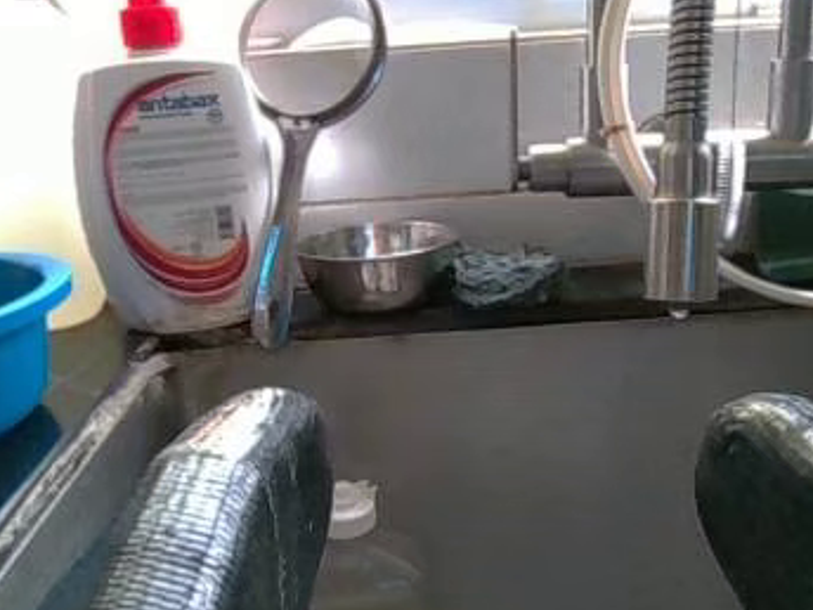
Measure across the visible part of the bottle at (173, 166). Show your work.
Real size: about 15.5 cm
Edges: (173, 8), (173, 332)
Apparent size = 332 - 8 = 324 px
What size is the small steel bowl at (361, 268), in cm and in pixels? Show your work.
Real size: about 7.4 cm
Edges: (305, 275), (451, 259)
Apparent size = sqrt((451 - 305)^2 + (275 - 259)^2) = 147 px
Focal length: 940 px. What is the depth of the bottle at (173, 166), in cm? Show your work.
Distance from the camera = focal length * real size / apparent size = 940 * 15.5 / 324 = 45.0 cm
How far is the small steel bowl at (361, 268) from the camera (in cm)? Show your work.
Distance from the camera = focal length * real size / apparent size = 940 * 7.4 / 147 = 47.3 cm
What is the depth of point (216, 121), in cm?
44.9
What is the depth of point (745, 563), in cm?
9.4
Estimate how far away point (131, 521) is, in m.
0.067
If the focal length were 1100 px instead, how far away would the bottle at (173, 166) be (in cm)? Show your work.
Distance from the camera = focal length * real size / apparent size = 1100 * 15.5 / 324 = 52.6 cm
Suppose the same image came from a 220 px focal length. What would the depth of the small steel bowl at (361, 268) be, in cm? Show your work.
Distance from the camera = focal length * real size / apparent size = 220 * 7.4 / 147 = 11.1 cm
